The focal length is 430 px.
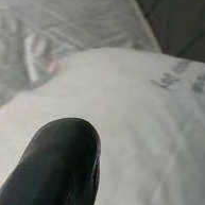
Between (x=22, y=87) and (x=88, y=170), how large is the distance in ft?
2.233

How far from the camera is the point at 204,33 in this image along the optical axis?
0.812 meters

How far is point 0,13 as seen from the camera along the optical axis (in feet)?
3.169

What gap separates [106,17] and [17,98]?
60.8 cm

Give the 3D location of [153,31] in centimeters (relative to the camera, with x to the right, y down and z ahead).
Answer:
(12.7, -17.4, 106.9)

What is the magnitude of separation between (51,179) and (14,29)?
2.870ft

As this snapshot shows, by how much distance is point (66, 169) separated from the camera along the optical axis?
80mm

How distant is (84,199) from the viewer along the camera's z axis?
3.57 inches

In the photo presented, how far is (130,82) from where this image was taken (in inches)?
20.69

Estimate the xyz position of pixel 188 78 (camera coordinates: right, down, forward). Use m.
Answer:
(0.115, -0.033, 0.571)

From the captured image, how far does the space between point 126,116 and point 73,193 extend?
380mm

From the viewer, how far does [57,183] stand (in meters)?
0.076

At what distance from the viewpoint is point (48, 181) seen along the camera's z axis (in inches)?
2.98

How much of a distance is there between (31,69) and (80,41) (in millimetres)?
173

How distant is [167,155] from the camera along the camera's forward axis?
42.0cm

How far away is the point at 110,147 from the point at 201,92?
0.613 feet

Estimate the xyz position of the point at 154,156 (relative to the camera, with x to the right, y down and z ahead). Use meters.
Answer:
(0.050, 0.052, 0.414)

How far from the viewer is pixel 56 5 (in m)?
1.068
